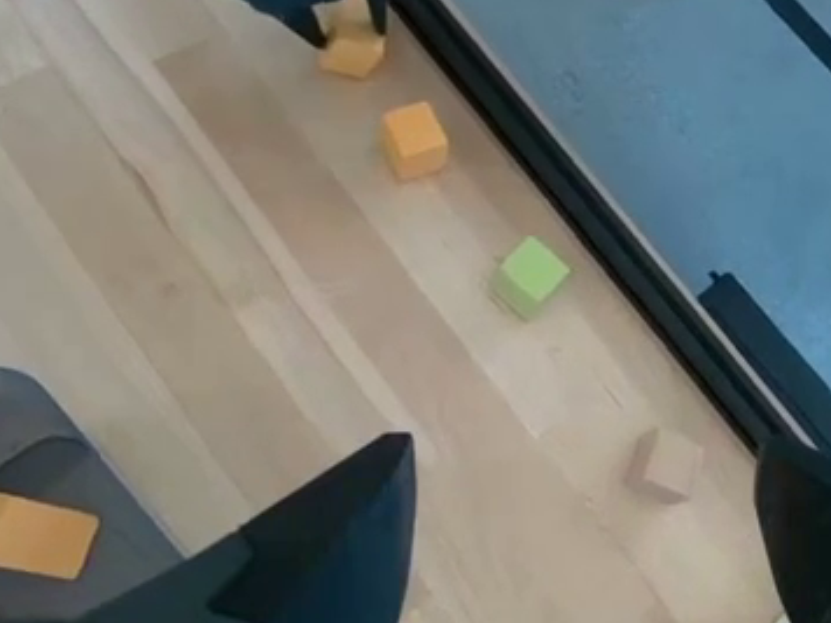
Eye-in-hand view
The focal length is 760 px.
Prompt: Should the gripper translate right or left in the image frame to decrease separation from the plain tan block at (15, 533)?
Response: left

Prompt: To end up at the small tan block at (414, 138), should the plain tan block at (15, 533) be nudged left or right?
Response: right

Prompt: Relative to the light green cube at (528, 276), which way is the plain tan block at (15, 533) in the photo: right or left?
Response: left

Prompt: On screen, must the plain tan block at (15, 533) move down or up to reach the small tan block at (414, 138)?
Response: up

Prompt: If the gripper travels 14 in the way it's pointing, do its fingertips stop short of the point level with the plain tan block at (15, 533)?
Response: no

